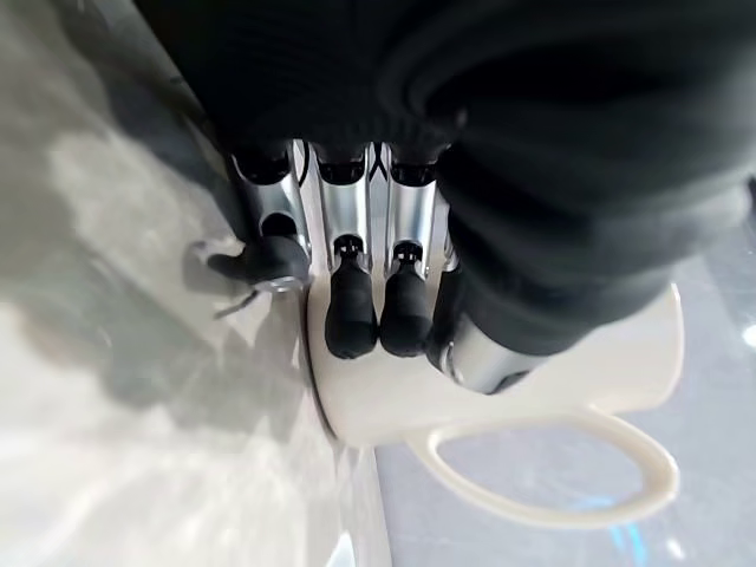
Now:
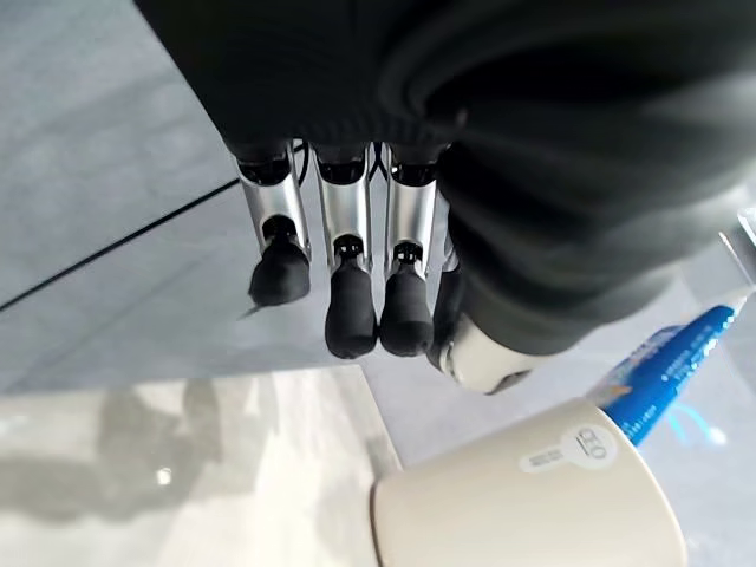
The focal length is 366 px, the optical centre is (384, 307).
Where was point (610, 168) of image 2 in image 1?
on the gripper
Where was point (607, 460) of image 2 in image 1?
hidden
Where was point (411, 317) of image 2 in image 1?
moved
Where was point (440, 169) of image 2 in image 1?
on the gripper
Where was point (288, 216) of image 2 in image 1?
on the gripper
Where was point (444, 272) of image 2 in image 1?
on the gripper
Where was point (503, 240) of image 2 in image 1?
on the gripper
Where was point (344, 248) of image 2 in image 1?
on the gripper
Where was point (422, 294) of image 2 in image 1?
on the gripper
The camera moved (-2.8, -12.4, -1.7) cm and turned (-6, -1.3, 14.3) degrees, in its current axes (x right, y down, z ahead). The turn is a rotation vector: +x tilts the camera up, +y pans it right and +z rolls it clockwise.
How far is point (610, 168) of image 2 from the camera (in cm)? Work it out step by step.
In image 1: it moves with the camera, so can't triangulate
Depth ~ 4.8 cm
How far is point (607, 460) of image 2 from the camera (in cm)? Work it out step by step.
In image 1: hidden, so can't triangulate
Depth ~ 19.8 cm
